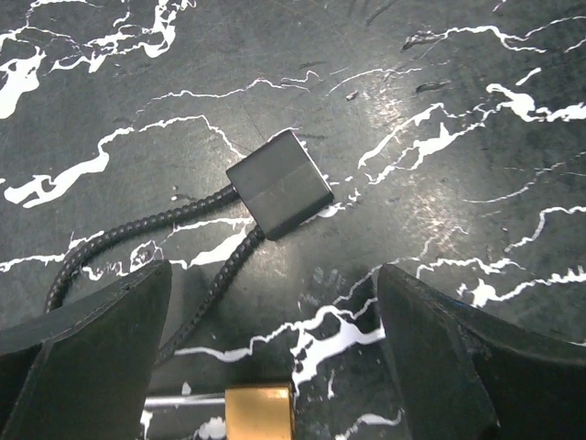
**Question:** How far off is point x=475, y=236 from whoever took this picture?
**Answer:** 16.6 centimeters

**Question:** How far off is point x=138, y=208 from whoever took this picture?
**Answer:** 17.3 centimeters

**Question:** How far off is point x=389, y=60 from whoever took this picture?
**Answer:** 17.3 centimeters

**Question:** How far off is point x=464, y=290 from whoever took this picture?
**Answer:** 16.4 centimeters

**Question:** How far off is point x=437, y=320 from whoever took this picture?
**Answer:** 9.5 centimeters

